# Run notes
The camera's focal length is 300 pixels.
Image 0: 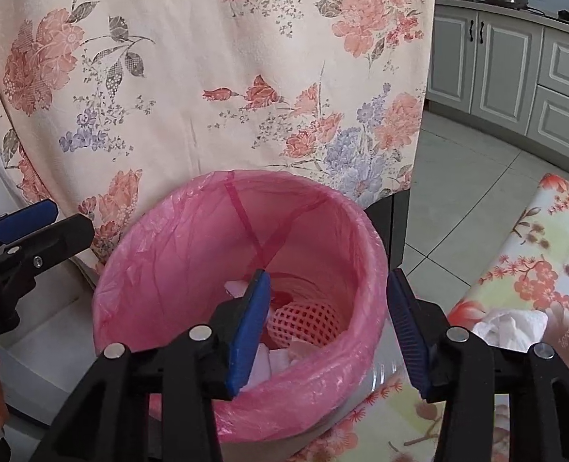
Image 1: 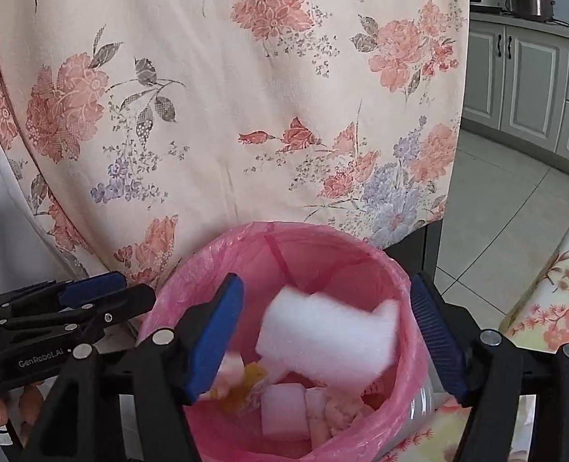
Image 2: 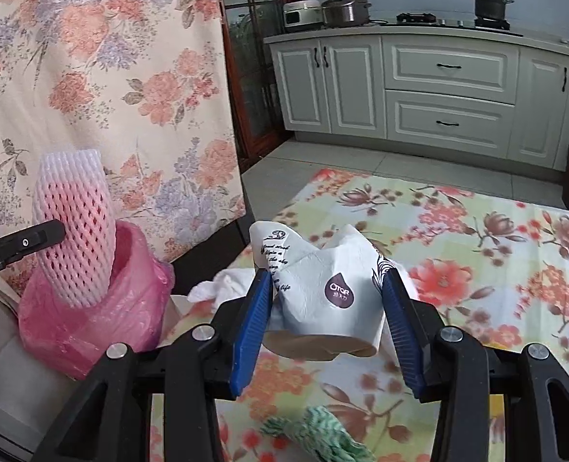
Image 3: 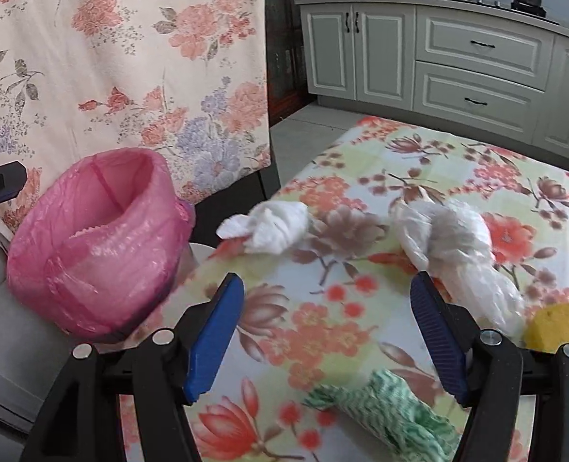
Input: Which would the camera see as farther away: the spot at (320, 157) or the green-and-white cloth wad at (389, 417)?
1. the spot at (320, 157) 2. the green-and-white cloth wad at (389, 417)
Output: 1
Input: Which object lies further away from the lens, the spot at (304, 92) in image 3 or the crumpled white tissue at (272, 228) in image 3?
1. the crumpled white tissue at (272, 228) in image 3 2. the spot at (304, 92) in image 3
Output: 2
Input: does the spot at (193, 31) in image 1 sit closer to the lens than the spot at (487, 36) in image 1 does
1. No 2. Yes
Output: 2
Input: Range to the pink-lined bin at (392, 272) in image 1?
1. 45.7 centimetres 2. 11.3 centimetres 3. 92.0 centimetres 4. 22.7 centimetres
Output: 4
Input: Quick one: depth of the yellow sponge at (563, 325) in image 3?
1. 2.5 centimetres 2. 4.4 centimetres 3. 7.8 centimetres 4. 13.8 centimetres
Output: 4
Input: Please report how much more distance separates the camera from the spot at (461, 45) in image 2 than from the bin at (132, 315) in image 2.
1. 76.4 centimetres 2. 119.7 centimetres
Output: 1
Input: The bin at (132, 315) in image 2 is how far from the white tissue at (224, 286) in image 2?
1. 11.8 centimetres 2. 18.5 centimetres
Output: 1
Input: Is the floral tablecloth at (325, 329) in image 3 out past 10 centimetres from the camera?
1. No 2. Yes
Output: 2
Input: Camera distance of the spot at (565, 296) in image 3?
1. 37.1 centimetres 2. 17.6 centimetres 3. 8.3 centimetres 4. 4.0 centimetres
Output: 2
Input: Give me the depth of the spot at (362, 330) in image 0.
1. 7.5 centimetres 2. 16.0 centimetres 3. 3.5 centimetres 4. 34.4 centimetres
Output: 2
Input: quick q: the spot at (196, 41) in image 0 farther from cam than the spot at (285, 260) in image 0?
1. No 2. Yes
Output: 1
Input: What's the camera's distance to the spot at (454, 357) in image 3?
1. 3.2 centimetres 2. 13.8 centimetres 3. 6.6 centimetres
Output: 3
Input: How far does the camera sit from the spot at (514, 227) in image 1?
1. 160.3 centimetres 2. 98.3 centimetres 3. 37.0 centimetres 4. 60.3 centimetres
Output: 2
